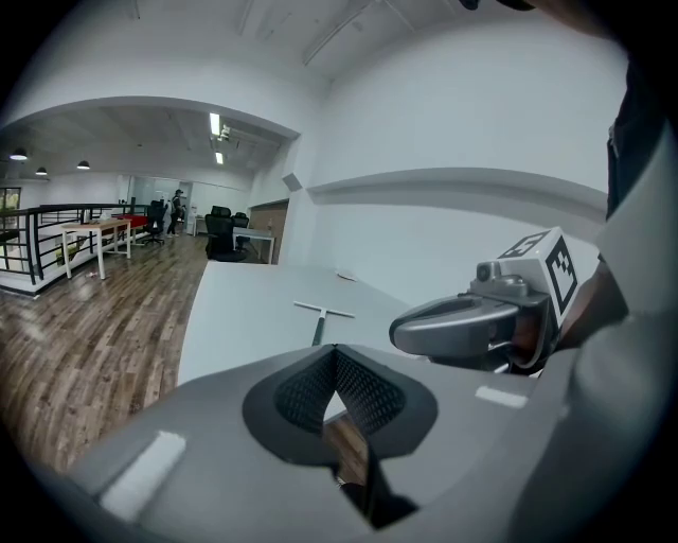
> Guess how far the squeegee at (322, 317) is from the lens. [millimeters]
514
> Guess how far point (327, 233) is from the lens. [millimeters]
1576
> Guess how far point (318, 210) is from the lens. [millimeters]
1753
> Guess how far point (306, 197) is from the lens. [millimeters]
1734
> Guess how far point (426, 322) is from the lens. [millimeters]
110
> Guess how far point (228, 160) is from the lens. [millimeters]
4379
